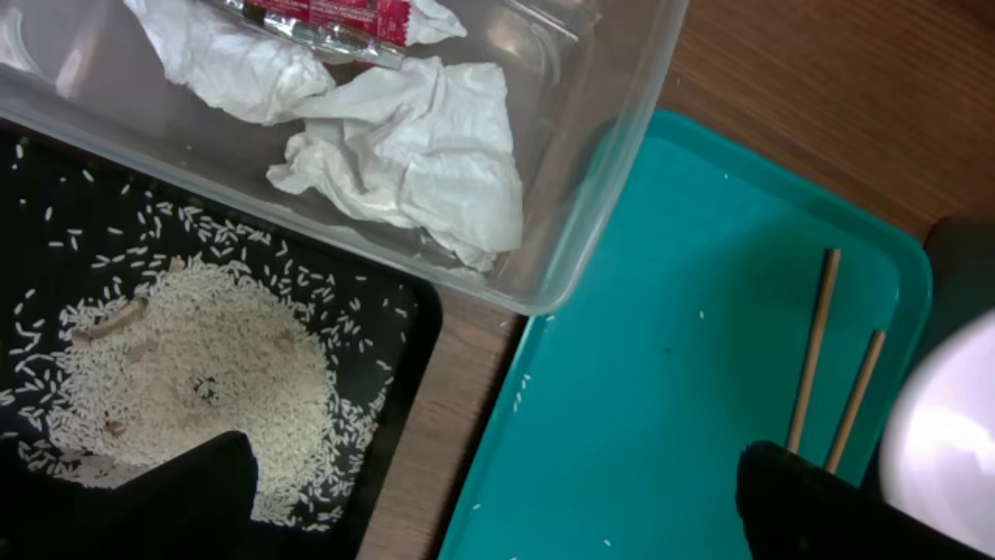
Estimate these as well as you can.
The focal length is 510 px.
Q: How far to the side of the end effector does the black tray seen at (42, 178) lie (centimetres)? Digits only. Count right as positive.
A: -23.9
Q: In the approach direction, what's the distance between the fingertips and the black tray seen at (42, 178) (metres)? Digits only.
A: 0.188
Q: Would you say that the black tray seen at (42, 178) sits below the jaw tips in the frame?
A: no
